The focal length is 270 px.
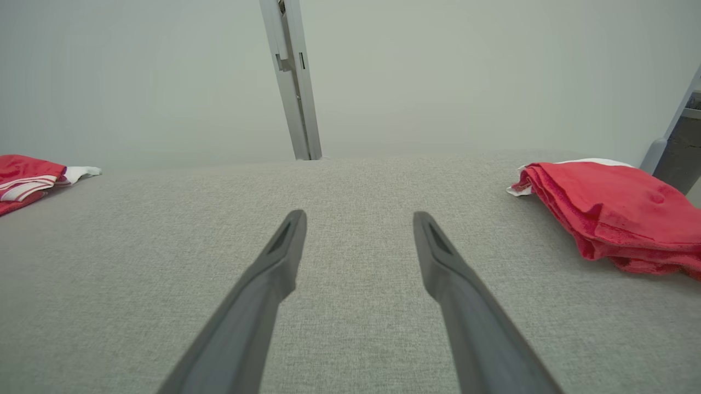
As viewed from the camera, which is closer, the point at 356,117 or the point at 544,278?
the point at 544,278

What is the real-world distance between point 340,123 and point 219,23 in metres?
0.351

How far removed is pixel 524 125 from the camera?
697 mm

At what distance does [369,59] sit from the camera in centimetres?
62.1

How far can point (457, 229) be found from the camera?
26.5cm

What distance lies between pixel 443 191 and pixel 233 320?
0.299 meters

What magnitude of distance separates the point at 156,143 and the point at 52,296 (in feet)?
2.051

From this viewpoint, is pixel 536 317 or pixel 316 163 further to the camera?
pixel 316 163

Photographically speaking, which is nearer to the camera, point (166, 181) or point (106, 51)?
point (166, 181)

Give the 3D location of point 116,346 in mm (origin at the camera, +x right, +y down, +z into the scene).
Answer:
(-174, 112, 193)

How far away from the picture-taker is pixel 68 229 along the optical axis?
0.322m

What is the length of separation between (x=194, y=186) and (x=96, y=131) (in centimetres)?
61.6

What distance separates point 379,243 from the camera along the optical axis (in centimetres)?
25.5

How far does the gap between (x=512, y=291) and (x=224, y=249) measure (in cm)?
25.7

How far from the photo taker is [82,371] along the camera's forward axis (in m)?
0.180

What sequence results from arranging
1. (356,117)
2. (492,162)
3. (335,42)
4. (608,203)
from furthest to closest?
1. (356,117)
2. (335,42)
3. (492,162)
4. (608,203)

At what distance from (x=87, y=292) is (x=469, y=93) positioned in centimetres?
75.9

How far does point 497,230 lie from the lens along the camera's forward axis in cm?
26.1

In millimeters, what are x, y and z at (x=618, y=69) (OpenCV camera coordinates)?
(645, -305, 615)

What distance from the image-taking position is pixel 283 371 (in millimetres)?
172

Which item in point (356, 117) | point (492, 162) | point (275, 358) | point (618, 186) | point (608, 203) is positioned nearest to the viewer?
point (275, 358)

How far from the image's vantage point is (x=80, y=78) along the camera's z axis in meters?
0.649

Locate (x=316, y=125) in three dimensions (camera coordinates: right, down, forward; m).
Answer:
(-0.087, -0.188, 0.714)
